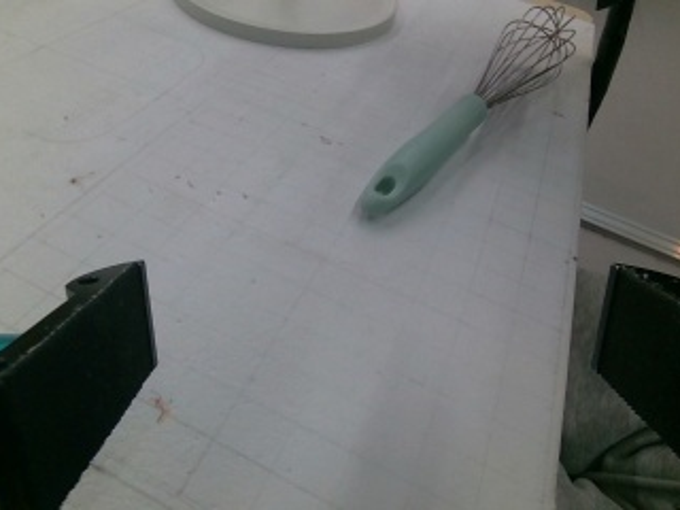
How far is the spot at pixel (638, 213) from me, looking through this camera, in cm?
133.1
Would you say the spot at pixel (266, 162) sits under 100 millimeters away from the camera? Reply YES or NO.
NO.
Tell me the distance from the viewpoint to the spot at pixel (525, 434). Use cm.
18.9
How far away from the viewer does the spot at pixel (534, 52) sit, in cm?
45.0
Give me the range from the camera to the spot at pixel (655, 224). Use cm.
131.0
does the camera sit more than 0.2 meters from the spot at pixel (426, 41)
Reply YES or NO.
YES.
